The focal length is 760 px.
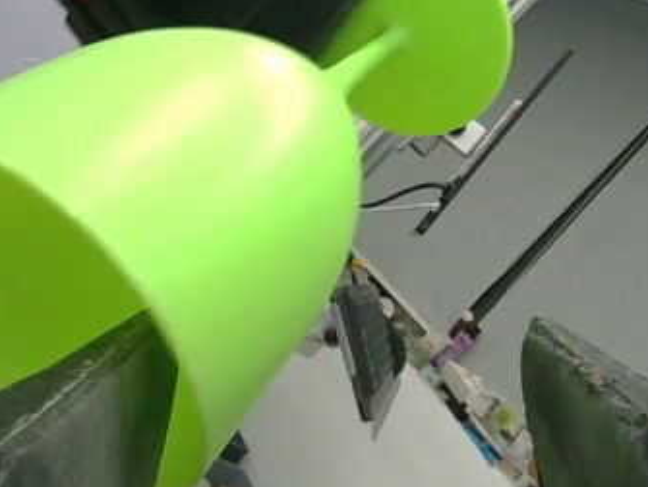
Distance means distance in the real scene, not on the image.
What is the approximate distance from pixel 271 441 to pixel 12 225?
9.154 feet

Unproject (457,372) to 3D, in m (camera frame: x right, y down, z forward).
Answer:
(0.515, 0.494, 2.910)

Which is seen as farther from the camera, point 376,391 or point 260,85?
point 376,391

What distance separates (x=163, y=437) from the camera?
0.14 m

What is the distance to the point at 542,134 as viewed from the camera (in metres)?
3.30

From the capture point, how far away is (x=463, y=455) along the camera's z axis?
236.7 cm

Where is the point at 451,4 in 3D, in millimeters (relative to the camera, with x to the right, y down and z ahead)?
(40, -75, 237)

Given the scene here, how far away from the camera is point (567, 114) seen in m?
3.27

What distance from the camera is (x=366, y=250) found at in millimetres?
3574

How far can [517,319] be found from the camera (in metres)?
2.95

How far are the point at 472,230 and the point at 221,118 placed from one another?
3202 mm

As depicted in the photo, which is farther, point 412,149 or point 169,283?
point 412,149

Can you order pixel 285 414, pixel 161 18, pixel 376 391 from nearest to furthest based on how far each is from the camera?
pixel 161 18 < pixel 376 391 < pixel 285 414

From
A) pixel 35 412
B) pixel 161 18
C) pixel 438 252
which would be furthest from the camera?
pixel 438 252

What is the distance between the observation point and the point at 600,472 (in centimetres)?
10.1

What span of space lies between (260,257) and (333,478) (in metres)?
2.60

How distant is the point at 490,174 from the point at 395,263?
0.58 meters

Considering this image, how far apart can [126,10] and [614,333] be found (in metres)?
2.70

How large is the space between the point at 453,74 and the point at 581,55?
3.43 metres

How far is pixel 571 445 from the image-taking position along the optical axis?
115 millimetres

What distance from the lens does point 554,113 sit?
332.2 centimetres

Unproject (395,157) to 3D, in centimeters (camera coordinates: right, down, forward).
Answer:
(8.2, -9.8, 86.3)

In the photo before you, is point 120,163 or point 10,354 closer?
point 120,163
